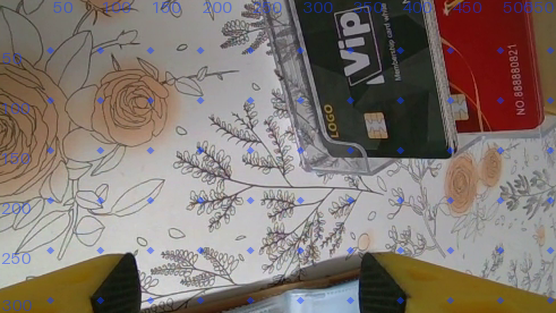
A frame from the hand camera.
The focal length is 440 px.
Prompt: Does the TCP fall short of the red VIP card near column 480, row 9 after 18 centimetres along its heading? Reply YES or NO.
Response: NO

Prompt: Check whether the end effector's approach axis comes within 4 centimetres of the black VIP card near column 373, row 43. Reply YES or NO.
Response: NO

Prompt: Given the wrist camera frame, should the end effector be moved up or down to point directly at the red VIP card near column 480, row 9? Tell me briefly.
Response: Up.

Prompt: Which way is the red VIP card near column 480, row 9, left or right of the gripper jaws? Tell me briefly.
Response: I'd say right.

